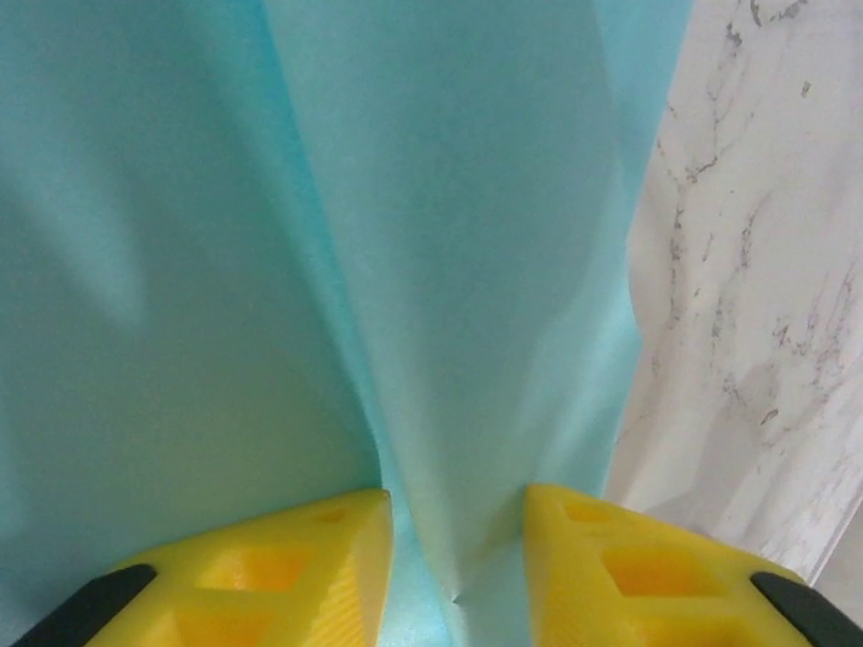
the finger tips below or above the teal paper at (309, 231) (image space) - below
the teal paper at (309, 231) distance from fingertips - 5.5 centimeters
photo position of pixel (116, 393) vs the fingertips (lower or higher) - higher
